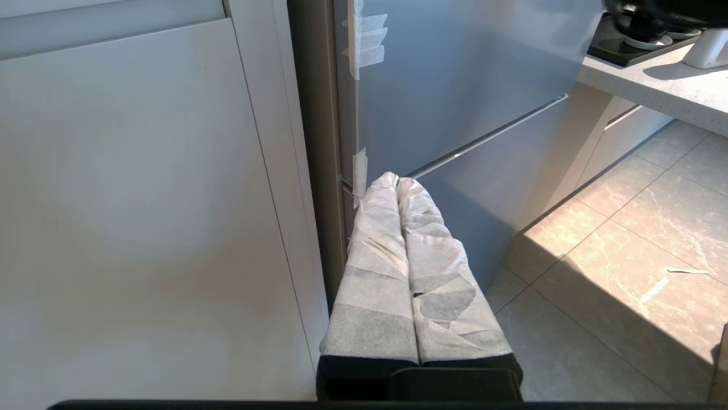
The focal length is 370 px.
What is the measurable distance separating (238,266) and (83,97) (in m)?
0.339

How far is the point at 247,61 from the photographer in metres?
0.441

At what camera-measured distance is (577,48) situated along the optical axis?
29.33 inches

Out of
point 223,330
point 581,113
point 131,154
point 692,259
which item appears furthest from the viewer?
point 692,259

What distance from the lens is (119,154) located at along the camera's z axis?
1.357ft

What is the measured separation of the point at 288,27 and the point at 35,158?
0.300 metres

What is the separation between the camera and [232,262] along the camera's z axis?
2.009 feet

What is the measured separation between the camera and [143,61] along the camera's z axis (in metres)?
0.379

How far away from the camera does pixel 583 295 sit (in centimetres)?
138.5

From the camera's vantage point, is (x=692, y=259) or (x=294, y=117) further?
(x=692, y=259)

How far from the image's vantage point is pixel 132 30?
0.367 metres

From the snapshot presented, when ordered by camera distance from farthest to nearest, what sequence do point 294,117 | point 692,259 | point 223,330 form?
point 692,259 → point 223,330 → point 294,117

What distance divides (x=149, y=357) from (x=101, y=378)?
0.067 metres

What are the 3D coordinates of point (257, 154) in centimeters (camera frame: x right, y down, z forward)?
(-14.6, -7.7, 52.5)

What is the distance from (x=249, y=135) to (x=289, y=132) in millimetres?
60

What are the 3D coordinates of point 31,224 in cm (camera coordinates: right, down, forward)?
(-35.2, 1.5, 39.9)

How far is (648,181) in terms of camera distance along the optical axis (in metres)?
1.874

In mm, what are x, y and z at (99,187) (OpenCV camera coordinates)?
(-296, -25, 420)

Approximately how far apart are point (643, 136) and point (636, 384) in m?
1.380

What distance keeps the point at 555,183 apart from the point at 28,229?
1513 mm

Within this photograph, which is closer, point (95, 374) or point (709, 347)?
point (95, 374)

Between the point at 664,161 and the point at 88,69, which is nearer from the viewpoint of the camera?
the point at 88,69

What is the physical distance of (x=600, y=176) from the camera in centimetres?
189.1
